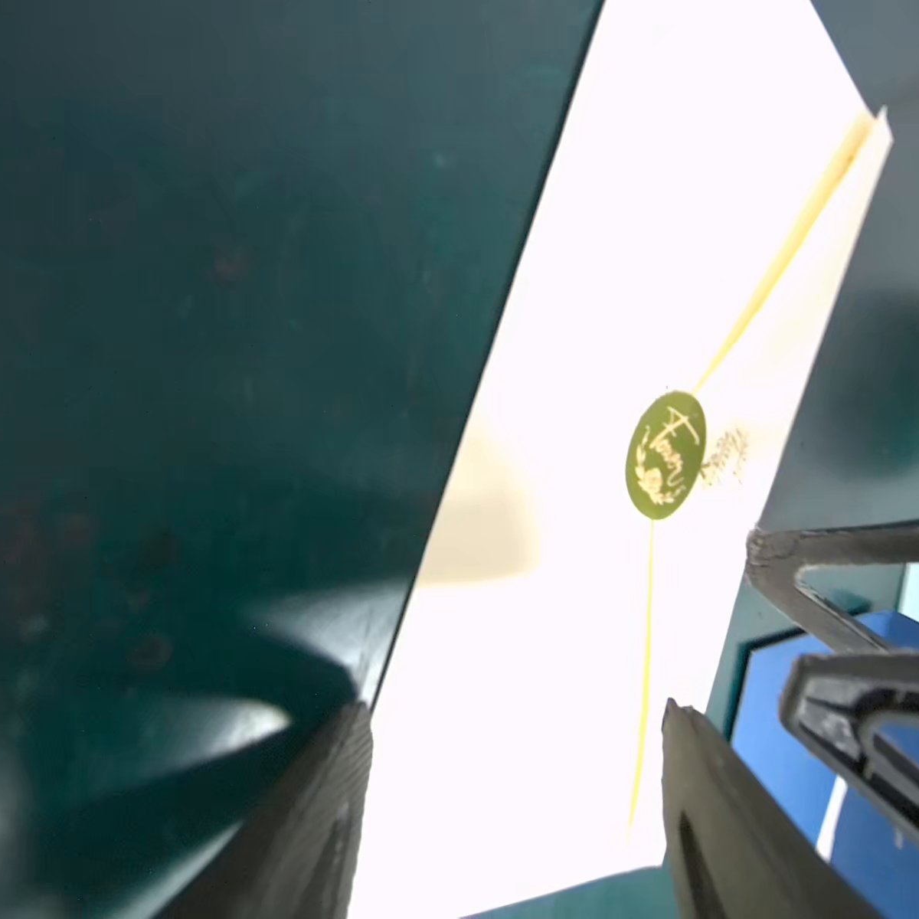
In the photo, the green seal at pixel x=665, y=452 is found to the right of the gripper.
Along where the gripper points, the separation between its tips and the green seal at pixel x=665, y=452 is 0.051 m.
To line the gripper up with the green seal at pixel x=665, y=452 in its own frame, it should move 0.036 m to the right and 0.028 m up.
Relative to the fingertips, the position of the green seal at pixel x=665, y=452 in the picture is higher.
